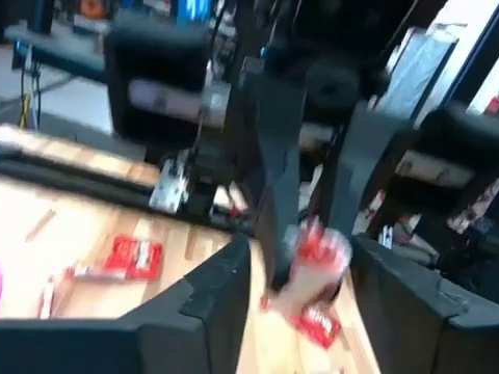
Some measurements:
Operator: Give me the width of the red packet near <135, 258>, please.
A) 6.9 cm B) 23.7 cm C) 12.8 cm D) 3.7 cm
Robot: A
Operator: What's the z-distance of the red packet near <135, 258> from the camera?
A) 26.8 cm B) 49.6 cm
Robot: B
